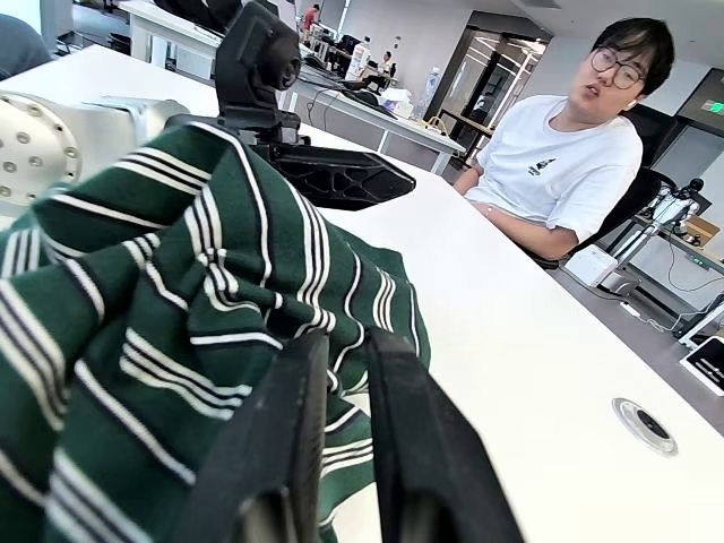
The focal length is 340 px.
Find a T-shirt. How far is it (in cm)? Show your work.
Location: (551, 178)
Edges: (493, 138), (626, 189)
Size in pixels = sqrt((626 - 493)^2 + (189 - 138)^2) = 142 px
Real size ≈ 37.1 cm
Depth = focal length * real size / size in pixels = 340 * 37.1 / 142 = 88.8 cm
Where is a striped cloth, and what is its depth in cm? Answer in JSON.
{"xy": [160, 279], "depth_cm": 9.4}
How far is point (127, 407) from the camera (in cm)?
8.7
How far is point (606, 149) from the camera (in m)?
0.890
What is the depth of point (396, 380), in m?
0.070
